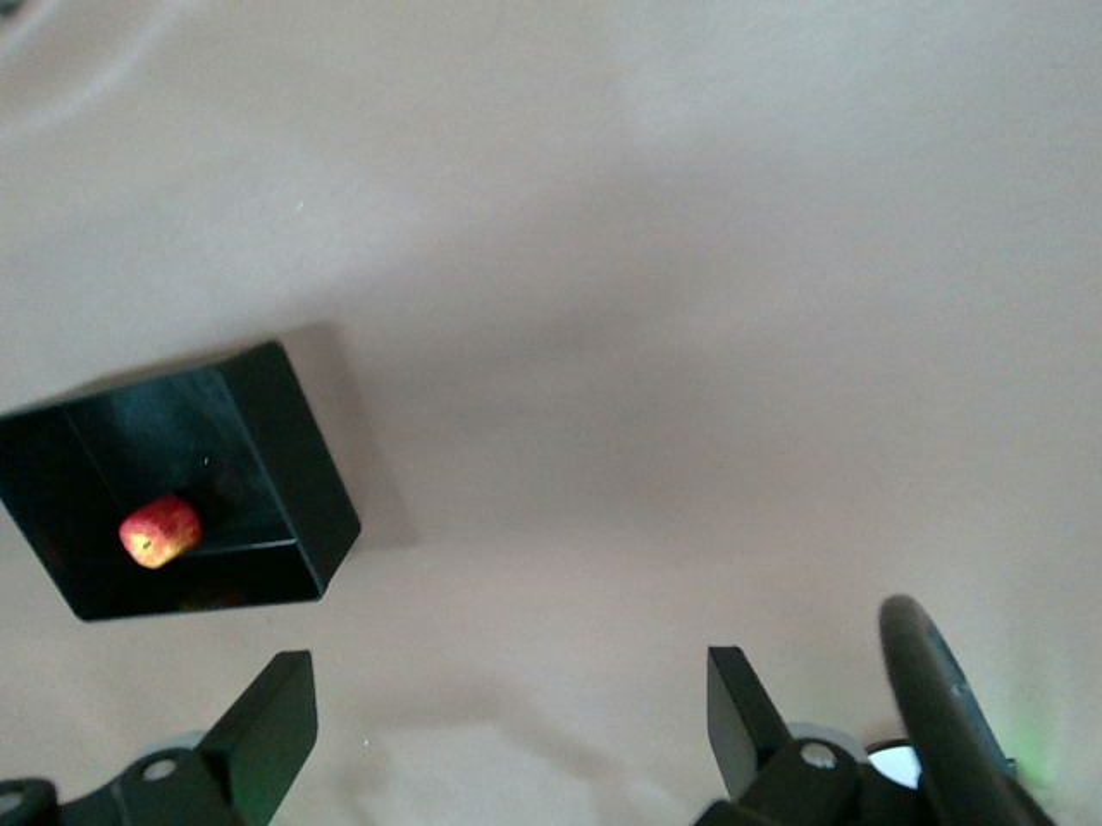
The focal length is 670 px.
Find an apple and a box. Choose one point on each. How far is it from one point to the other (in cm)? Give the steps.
Apple: at (162, 529), depth ≈ 70.3 cm
Box: at (219, 434), depth ≈ 69.1 cm
Gap across the image ≈ 12.2 cm
Depth gap = 70.3 − 69.1 = 1.2 cm
Total distance = √(gap across the image² + depth gap²) = √(12.2² + 1.2²) = 12.3 cm
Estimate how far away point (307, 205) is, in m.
0.584
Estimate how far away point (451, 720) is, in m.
0.816
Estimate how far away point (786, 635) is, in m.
0.654
